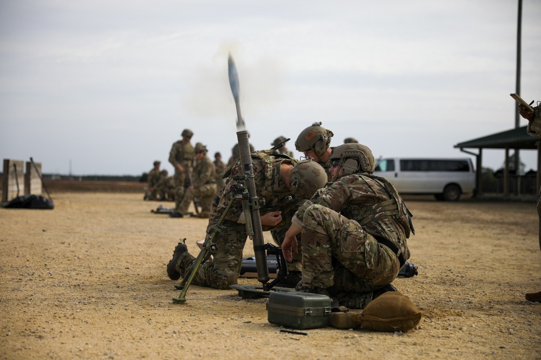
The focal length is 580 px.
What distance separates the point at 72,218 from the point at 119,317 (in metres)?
10.4

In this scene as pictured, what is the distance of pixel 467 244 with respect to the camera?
11047 mm

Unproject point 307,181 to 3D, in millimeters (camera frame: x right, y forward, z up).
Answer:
(352, 5465, -13)

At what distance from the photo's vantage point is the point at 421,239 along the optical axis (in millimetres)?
11805

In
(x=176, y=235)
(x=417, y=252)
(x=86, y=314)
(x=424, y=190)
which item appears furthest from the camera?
(x=424, y=190)

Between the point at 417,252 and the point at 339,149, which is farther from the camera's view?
the point at 417,252

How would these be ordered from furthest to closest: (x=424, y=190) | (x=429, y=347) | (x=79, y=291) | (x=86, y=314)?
1. (x=424, y=190)
2. (x=79, y=291)
3. (x=86, y=314)
4. (x=429, y=347)

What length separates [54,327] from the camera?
4332 millimetres

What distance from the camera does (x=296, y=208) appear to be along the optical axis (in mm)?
6184

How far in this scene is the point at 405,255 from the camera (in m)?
4.94

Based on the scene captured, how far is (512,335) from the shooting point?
14.3 feet

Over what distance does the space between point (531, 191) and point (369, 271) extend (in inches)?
1209

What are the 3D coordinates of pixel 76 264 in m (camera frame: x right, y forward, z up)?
(-2.55, 7.62, -1.11)

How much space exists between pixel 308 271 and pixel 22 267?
410cm

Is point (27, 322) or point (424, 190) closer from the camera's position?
point (27, 322)

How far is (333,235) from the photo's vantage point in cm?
468

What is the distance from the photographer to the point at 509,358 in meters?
3.80

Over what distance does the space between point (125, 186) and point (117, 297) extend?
36.1m

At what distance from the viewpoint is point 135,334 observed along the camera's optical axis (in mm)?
4152

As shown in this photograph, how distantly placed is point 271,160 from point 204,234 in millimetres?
5862

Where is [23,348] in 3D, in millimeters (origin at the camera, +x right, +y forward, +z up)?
(-1613, 3777, -1103)

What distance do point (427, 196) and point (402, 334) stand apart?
3114 centimetres

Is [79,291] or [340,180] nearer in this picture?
[340,180]
